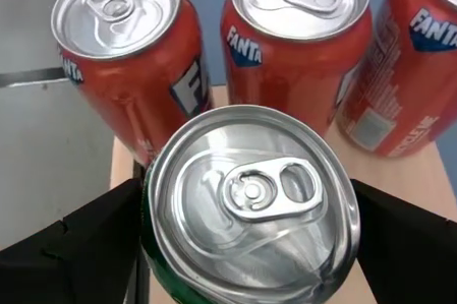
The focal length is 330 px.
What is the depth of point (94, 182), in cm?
118.9
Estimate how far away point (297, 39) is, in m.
0.120
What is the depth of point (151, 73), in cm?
13.1
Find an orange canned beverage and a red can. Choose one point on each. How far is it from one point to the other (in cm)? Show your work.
Orange canned beverage: pixel (124, 18), depth ≈ 13.3 cm
Red can: pixel (452, 46), depth ≈ 12.6 cm
Difference in the image plane ≈ 12.9 cm
Depth difference = 13.3 - 12.6 = 0.7 cm
Total distance = √(difference in the image plane² + depth difference²) = √(12.9² + 0.7²) = 12.9 cm
